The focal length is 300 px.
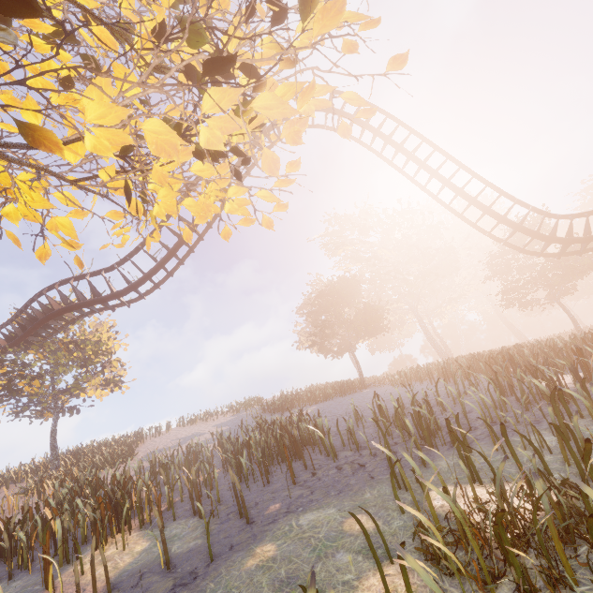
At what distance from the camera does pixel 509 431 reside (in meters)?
6.54

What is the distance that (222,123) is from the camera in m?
3.81

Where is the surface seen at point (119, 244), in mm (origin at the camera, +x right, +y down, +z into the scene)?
(-3535, -1033, 5982)

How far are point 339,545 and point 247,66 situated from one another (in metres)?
7.16

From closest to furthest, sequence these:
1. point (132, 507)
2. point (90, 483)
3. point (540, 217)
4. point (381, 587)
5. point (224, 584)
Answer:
point (381, 587) → point (224, 584) → point (132, 507) → point (90, 483) → point (540, 217)

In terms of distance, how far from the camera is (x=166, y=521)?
24.2 feet

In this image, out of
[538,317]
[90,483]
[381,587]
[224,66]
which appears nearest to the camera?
[224,66]

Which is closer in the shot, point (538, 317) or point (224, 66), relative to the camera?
point (224, 66)

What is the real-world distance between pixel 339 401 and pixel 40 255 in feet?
66.8

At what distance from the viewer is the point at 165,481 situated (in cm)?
850

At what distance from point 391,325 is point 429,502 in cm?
4839

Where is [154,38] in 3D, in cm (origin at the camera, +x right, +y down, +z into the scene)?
(-208, -376, 436)

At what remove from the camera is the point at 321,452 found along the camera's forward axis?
9.19 metres

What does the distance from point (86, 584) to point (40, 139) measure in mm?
7274

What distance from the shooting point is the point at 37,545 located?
8381 millimetres

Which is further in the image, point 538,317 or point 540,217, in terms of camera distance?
point 538,317

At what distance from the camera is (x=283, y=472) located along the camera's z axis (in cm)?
839

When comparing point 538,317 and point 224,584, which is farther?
point 538,317

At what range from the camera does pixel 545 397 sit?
268 inches

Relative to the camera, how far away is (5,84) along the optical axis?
9.00ft

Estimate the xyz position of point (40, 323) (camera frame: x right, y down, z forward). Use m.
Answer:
(-13.56, 1.43, 15.89)

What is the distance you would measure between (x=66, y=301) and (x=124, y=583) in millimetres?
14002

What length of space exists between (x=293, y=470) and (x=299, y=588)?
4720 millimetres
